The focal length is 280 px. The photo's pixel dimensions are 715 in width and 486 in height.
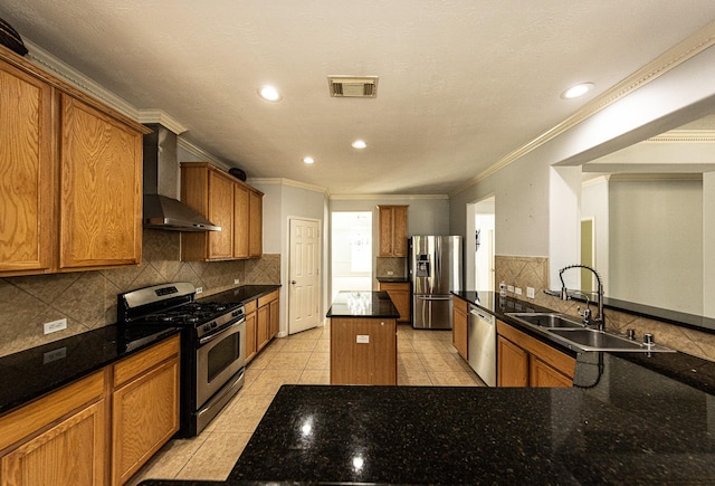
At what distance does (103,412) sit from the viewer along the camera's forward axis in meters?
1.52

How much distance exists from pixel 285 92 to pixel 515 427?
231 cm

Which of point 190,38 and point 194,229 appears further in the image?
point 194,229

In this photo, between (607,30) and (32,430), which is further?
(607,30)

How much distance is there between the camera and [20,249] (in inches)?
52.9

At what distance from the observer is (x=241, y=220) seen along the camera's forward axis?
12.8 ft

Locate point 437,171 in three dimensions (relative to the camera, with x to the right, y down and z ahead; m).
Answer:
(1.21, -1.08, 4.27)

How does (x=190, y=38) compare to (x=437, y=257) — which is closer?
(x=190, y=38)

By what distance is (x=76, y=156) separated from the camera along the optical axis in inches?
63.4

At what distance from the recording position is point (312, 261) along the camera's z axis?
5.27 metres

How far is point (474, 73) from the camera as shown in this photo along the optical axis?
1.85 meters

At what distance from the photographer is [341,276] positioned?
1047 cm

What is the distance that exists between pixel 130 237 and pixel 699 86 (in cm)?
359

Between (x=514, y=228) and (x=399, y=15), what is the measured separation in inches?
109

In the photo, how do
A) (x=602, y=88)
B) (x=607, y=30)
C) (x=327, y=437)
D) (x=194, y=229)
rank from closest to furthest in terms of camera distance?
(x=327, y=437), (x=607, y=30), (x=602, y=88), (x=194, y=229)

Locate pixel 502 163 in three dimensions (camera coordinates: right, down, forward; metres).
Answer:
(1.88, -1.03, 3.67)

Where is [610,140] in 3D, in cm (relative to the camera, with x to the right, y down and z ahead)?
(190, -77, 212)

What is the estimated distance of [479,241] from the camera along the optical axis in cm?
745

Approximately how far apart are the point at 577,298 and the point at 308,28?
276 centimetres

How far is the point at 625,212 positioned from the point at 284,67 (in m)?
4.77

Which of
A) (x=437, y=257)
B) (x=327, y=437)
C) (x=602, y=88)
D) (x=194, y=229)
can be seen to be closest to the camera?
(x=327, y=437)

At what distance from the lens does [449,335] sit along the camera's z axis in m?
4.92

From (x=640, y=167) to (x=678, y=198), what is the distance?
167 cm
